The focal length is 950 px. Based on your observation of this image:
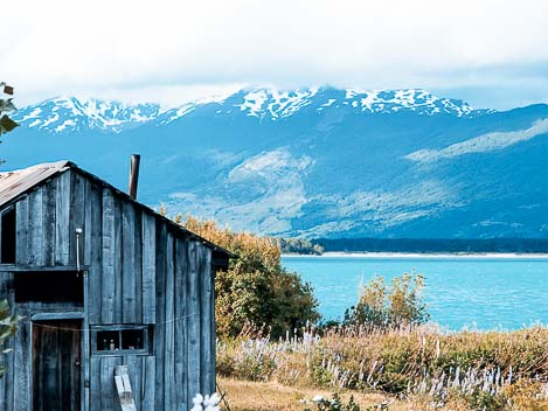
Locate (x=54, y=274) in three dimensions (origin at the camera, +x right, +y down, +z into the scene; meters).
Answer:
(-4.10, 1.31, 17.86)

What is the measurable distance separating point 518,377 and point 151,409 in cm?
1277

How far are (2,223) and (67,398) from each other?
11.3 ft

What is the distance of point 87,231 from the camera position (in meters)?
17.5

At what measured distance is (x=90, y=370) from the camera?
17418 mm

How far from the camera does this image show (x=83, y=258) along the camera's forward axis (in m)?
17.4

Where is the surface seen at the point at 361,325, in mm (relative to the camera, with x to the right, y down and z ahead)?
(3120, 4278, 33608)

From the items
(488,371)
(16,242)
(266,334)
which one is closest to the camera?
(16,242)

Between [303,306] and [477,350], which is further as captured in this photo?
[303,306]

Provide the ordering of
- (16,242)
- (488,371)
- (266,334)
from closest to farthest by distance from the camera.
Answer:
(16,242) < (488,371) < (266,334)

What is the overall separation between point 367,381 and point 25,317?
12.5 metres

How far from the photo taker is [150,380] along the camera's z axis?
705 inches

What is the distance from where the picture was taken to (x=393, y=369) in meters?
27.3

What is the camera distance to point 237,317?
112 ft

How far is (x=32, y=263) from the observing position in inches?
671

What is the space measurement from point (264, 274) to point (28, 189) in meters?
18.4

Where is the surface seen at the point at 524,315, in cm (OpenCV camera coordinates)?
(1867, 828, 7027)

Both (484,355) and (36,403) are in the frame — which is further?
(484,355)

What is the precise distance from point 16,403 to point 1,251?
2.72 meters

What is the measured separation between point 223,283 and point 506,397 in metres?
12.8

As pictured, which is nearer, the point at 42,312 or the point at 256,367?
the point at 42,312

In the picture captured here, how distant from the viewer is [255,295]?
3412 cm

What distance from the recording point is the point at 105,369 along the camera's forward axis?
57.6 ft
